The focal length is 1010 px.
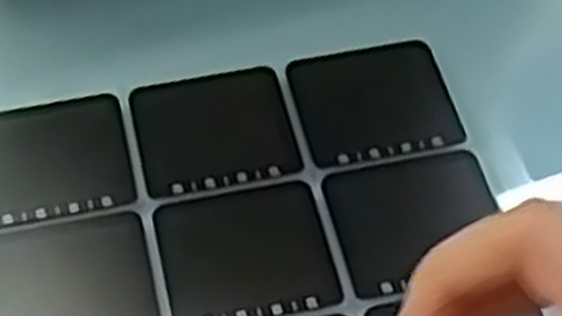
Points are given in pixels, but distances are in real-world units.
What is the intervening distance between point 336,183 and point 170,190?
58 millimetres

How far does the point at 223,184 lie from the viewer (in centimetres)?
35.1

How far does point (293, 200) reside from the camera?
0.35 metres

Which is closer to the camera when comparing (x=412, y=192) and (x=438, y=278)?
(x=438, y=278)

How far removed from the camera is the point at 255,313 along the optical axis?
0.32m

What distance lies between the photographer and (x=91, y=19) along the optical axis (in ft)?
1.56

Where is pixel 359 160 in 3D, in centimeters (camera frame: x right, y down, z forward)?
(2.8, 0.1, 35.8)

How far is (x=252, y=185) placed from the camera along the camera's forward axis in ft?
1.15

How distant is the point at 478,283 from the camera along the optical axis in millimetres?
242

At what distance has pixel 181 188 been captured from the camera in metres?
0.35

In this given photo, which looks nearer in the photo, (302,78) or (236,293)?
(236,293)

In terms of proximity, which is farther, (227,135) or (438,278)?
(227,135)

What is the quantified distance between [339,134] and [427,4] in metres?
0.18

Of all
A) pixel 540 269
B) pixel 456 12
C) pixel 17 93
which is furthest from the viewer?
pixel 456 12

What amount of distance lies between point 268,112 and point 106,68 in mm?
150

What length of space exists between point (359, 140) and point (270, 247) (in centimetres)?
5.4

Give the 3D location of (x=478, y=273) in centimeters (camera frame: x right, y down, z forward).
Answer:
(4.7, 2.7, 24.2)

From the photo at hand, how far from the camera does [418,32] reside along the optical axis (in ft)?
1.71

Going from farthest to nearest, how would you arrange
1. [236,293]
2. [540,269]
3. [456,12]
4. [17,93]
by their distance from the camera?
[456,12] → [17,93] → [236,293] → [540,269]

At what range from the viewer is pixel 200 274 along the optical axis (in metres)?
0.33

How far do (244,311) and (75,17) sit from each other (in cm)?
20.6

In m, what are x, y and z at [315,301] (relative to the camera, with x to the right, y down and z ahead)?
(0.011, 0.046, 0.325)
